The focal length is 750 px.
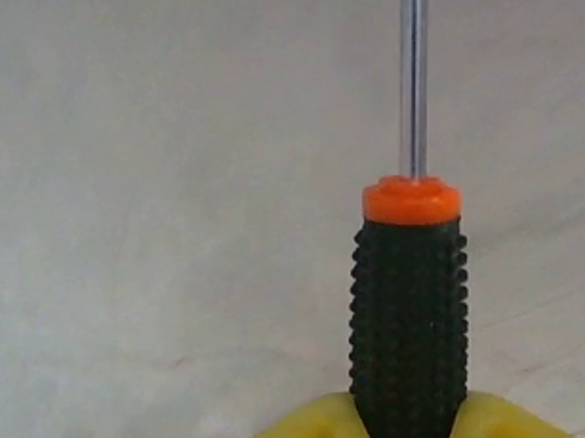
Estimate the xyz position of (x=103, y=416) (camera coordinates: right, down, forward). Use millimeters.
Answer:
(-31, 33, 134)

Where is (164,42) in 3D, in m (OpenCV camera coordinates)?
(-0.021, -0.029, 0.126)

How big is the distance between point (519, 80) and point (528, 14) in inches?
0.43

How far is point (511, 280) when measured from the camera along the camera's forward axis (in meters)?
0.12

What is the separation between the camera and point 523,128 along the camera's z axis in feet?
0.39

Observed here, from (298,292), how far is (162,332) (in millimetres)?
24

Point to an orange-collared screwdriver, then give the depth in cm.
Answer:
[410, 315], 8.4 cm

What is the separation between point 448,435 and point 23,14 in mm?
97

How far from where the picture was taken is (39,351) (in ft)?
0.44

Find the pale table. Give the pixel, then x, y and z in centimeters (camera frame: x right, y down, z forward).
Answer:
[54,86], at (-3.9, -2.2, 13.0)

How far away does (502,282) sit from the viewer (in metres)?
0.12

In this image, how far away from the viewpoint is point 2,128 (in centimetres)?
13.2

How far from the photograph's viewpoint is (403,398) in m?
0.08

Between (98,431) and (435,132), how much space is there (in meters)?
0.08

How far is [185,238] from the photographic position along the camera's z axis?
129 millimetres

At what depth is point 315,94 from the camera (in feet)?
0.40
